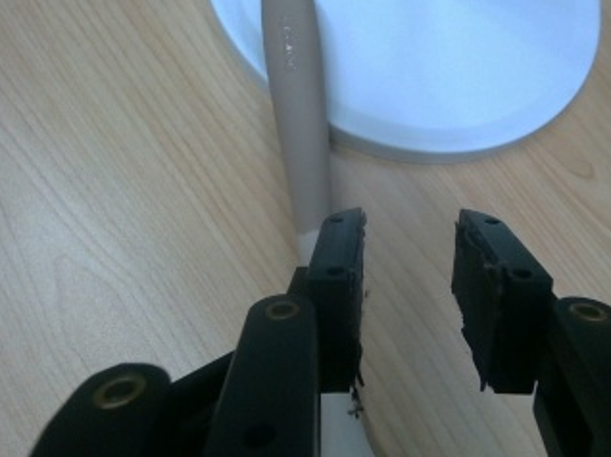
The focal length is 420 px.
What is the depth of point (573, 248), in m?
0.20
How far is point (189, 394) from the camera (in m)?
0.06
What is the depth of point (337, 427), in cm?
16.2
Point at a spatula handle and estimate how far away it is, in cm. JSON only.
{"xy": [298, 112], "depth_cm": 16.6}
